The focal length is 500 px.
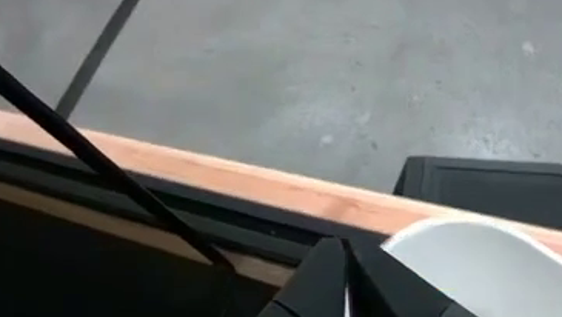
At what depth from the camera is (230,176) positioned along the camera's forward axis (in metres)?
0.236

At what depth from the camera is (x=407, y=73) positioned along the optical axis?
1.105 metres

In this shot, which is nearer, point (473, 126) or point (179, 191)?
point (179, 191)

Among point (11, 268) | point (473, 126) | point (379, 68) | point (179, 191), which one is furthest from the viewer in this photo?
point (379, 68)

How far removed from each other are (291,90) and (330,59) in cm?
11.8

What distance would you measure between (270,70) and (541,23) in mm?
613

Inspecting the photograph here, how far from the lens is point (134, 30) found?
1448mm

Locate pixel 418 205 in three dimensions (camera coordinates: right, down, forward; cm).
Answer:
(5.5, 1.9, 19.9)

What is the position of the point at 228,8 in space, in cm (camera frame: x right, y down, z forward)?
(-13.9, -40.2, 138.4)

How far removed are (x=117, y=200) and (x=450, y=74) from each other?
37.66 inches

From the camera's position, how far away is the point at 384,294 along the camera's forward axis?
77mm

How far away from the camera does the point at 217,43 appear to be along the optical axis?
4.340ft

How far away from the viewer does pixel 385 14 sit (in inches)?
47.75

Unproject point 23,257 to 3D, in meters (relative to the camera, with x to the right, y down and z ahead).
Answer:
(-0.132, 0.051, 0.262)

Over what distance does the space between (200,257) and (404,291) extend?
163 millimetres

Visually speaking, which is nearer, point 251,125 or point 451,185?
point 451,185

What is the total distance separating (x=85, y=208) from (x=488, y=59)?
39.38 inches

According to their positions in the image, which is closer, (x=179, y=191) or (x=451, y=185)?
(x=179, y=191)

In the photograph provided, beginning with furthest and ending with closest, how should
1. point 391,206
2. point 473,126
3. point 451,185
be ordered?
1. point 473,126
2. point 451,185
3. point 391,206

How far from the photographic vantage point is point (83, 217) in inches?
10.25

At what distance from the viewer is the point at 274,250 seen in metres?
0.204

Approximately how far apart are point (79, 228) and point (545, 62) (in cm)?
102.7

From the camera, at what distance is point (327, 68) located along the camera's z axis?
1.175 meters
